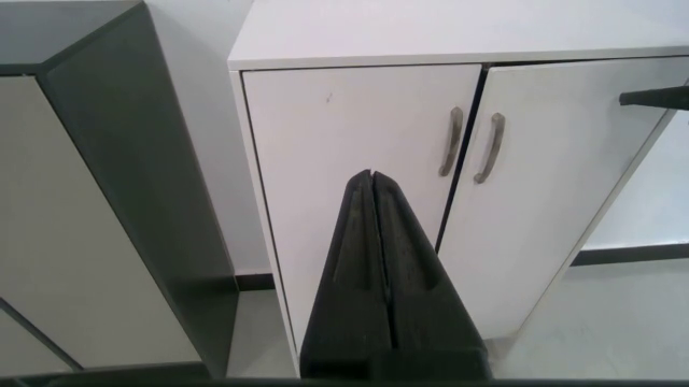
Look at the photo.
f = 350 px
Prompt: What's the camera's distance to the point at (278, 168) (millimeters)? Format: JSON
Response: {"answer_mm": 418}

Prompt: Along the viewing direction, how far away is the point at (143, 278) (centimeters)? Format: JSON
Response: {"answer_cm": 53.6}

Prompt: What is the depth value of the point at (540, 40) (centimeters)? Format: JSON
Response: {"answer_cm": 37.1}

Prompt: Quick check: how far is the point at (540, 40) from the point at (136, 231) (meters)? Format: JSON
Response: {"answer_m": 0.544}

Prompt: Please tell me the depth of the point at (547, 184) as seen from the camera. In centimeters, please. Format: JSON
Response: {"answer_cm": 46.6}

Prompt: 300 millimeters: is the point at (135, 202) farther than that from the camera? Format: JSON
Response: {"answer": true}

